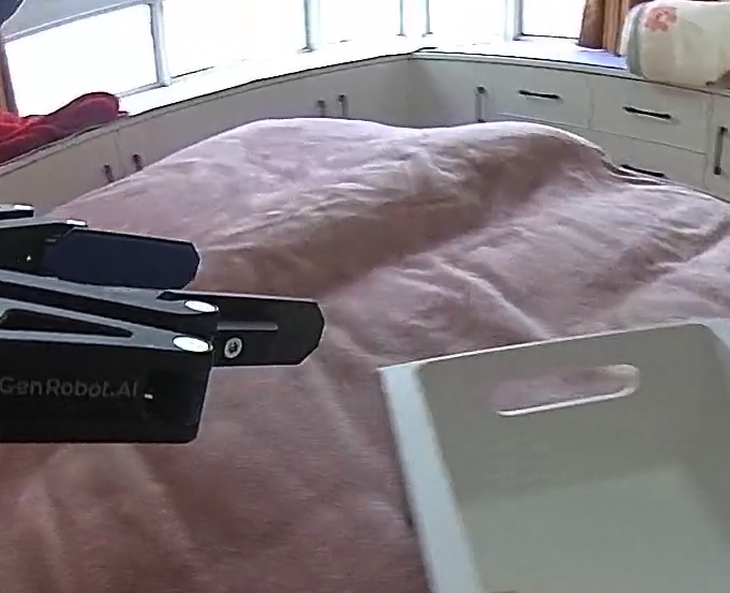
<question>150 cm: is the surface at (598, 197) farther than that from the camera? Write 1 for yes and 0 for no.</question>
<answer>0</answer>
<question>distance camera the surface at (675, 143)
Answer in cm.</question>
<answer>The depth is 157.6 cm.</answer>
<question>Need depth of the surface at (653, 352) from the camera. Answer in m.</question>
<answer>About 0.318 m from the camera.</answer>
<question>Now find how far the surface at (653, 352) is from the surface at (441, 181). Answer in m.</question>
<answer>0.429 m</answer>
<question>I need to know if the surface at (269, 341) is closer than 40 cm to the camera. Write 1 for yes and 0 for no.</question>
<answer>1</answer>
